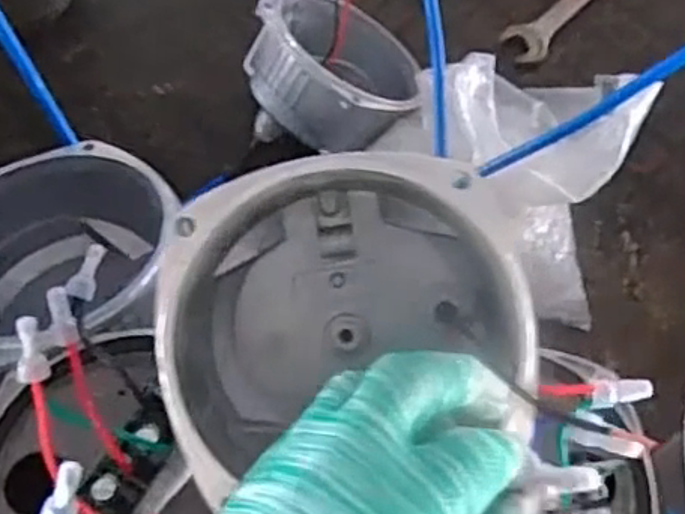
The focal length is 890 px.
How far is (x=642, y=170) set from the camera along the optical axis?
0.726m

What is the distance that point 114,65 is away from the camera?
0.800 metres

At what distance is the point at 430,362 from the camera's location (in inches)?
11.18

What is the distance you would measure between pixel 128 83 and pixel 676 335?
513mm

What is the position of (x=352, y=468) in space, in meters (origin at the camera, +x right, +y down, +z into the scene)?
(0.004, 0.061, 0.263)

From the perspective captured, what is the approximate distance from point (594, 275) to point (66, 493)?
489 mm

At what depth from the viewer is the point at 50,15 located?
778mm

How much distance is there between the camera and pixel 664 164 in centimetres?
73.3

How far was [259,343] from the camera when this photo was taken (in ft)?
1.275

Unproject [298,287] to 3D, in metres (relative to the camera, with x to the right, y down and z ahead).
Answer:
(-0.018, 0.013, 0.385)

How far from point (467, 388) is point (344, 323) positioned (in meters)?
0.092

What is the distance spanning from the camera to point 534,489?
0.974 ft

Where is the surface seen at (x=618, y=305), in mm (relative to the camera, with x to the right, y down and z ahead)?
(215, 37, 678)

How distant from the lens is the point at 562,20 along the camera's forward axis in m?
0.795

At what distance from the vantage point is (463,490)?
263 mm

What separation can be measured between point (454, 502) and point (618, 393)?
106mm
